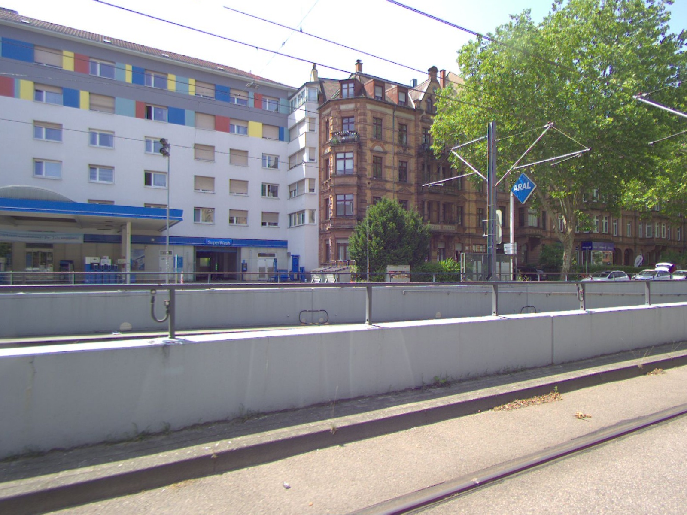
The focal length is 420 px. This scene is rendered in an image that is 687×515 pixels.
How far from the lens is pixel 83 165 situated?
34.7m

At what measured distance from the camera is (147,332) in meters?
10.0

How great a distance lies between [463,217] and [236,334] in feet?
119

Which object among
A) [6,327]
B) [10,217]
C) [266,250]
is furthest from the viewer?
[266,250]

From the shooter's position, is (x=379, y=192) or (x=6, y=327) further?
(x=379, y=192)

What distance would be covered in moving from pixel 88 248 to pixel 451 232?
104 feet

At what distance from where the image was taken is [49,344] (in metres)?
8.98

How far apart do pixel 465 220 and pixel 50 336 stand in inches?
1565

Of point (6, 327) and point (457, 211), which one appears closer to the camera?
point (6, 327)

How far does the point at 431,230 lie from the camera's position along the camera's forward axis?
1549 inches

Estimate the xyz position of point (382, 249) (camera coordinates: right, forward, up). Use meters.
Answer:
(2.90, 31.14, 0.61)

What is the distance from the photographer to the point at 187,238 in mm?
38527

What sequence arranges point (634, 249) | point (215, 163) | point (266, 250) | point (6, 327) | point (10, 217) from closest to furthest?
point (6, 327) → point (10, 217) → point (215, 163) → point (266, 250) → point (634, 249)

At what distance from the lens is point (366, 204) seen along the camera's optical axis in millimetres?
37368

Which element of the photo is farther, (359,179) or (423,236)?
(359,179)

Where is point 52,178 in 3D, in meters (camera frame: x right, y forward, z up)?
(-22.81, 33.64, 5.93)

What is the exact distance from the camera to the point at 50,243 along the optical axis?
33.6 metres

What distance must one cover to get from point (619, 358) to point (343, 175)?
103ft

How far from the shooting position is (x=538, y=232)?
47.3 metres

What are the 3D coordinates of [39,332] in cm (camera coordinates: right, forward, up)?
(-677, 953, -161)

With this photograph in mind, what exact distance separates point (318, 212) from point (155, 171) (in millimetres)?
14820

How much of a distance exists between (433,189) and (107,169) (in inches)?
1128

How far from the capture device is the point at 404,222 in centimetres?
3274
